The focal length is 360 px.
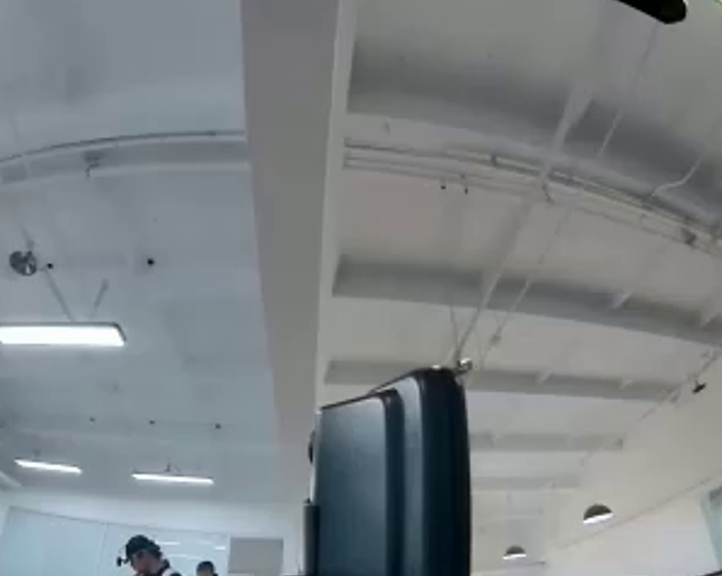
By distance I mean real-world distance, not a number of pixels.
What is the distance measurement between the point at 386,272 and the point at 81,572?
6897mm

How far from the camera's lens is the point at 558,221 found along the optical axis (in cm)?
300.6

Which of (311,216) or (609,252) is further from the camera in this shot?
(609,252)

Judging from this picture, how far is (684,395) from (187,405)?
7.91 meters

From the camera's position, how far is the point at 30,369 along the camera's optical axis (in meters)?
3.98

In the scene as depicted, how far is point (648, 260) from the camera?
3.24 m

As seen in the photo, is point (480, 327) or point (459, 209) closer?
point (459, 209)

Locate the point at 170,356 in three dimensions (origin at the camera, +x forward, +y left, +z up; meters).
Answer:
(4.032, 2.264, -0.727)

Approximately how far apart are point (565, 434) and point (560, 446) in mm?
235

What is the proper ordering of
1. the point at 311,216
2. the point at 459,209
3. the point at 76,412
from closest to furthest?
1. the point at 311,216
2. the point at 459,209
3. the point at 76,412

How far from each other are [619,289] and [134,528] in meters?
7.89

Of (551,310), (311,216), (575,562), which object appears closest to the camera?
(311,216)

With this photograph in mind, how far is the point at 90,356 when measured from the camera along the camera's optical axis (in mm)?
3939

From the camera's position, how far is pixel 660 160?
8.110ft

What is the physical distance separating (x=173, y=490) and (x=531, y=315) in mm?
6329

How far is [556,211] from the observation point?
9.664ft

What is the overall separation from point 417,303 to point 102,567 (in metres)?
6.58

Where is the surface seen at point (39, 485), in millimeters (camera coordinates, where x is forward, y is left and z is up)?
(4840, 6152, -3264)

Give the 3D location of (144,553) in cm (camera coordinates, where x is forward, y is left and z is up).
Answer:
(185.3, 154.6, -174.4)

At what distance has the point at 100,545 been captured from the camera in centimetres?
439.5

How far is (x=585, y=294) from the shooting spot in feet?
11.73

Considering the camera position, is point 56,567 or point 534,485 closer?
point 56,567

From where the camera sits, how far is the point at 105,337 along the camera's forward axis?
8.023ft
